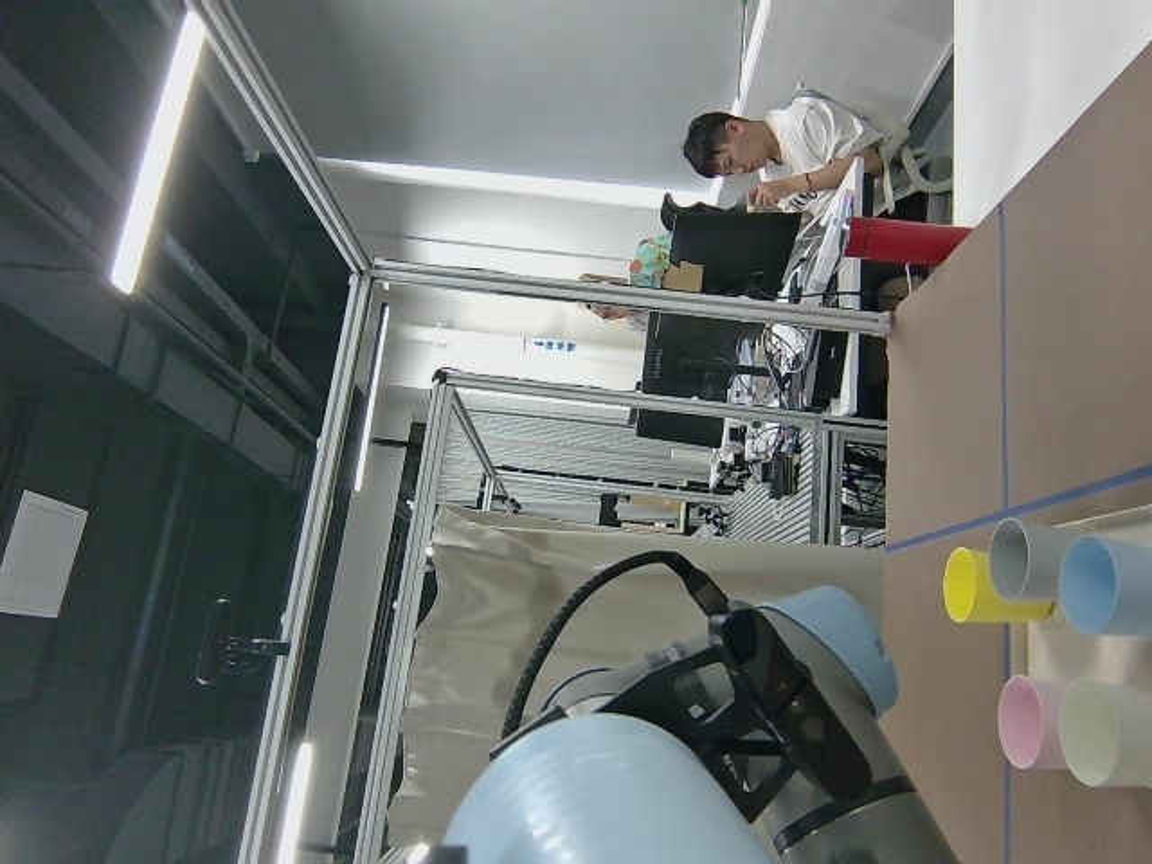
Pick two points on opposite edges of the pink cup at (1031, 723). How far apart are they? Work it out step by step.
Actual size ≈ 7.3 cm
Edge pixels: (1030, 677), (1032, 767)
Size in the image = √((1032 − 1030)² + (767 − 677)²) = 90 px
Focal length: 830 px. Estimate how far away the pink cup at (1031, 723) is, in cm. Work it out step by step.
Distance from the camera = focal length × actual size / size in the image = 830 × 7.3 / 90 = 67.3 cm
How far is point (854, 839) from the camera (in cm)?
38.5
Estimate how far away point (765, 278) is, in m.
2.286
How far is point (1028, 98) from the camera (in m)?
1.225
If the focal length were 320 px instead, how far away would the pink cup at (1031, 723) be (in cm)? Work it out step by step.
Distance from the camera = focal length × actual size / size in the image = 320 × 7.3 / 90 = 26.0 cm
